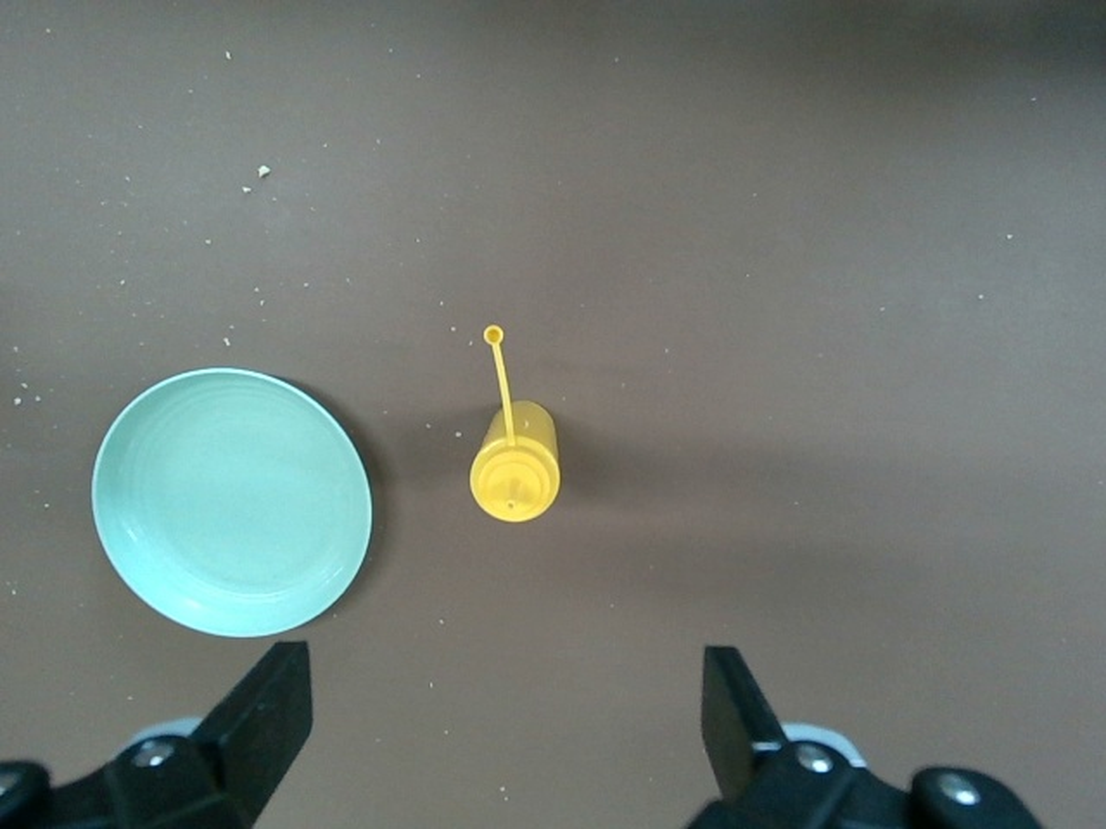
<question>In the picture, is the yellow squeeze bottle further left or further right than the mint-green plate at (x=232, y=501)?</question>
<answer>right</answer>
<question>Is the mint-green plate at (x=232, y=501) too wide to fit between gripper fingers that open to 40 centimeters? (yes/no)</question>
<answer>no</answer>
